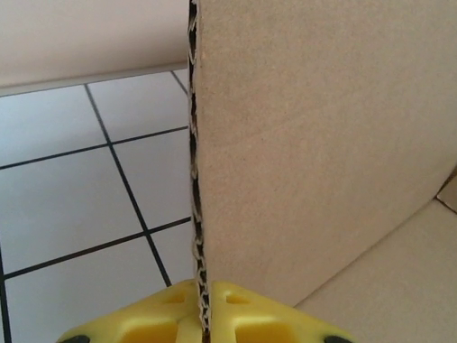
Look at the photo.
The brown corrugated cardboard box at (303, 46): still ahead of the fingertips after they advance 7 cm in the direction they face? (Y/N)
N.
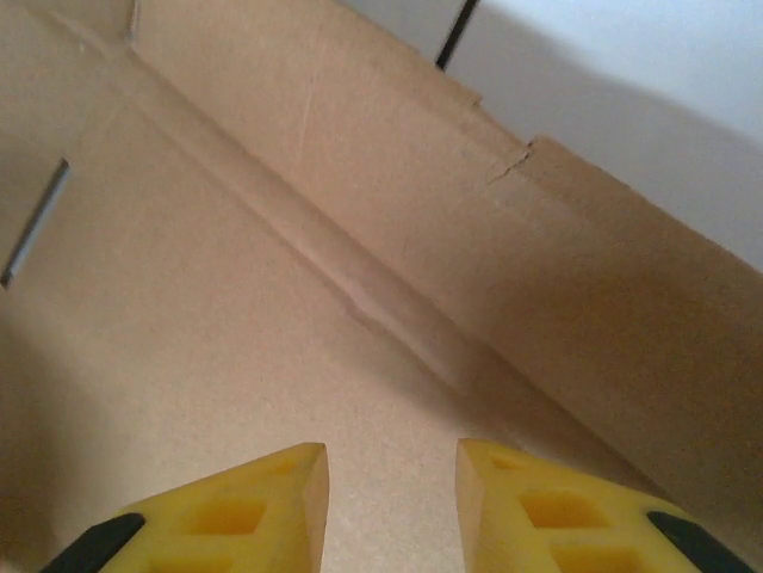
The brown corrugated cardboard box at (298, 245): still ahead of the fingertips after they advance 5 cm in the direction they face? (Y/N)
Y.
